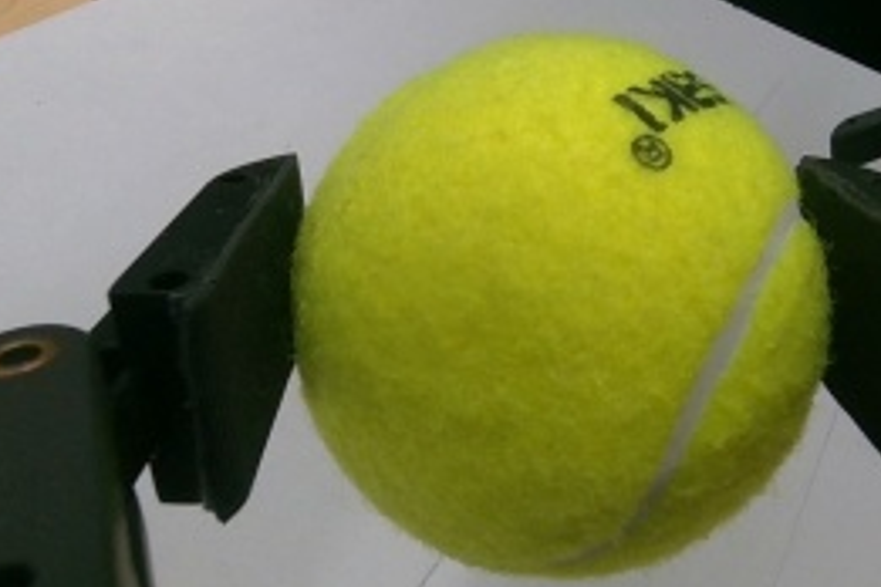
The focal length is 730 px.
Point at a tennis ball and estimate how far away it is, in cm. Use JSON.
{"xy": [562, 278], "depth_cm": 7.7}
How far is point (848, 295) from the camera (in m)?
0.094
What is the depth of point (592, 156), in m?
0.080
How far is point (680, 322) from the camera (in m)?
0.078
